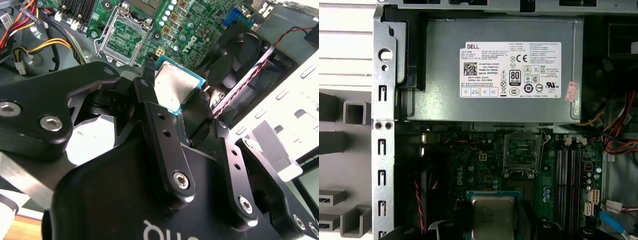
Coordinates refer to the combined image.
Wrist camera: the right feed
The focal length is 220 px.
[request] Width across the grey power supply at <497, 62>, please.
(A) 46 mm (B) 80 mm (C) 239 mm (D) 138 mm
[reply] (B) 80 mm
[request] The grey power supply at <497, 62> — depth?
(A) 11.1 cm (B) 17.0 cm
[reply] (B) 17.0 cm
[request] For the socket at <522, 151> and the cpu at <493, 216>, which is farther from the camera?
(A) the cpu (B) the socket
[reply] (B) the socket
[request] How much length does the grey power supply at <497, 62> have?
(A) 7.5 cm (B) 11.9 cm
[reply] (B) 11.9 cm
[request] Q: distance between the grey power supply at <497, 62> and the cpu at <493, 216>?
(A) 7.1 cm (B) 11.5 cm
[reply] (B) 11.5 cm
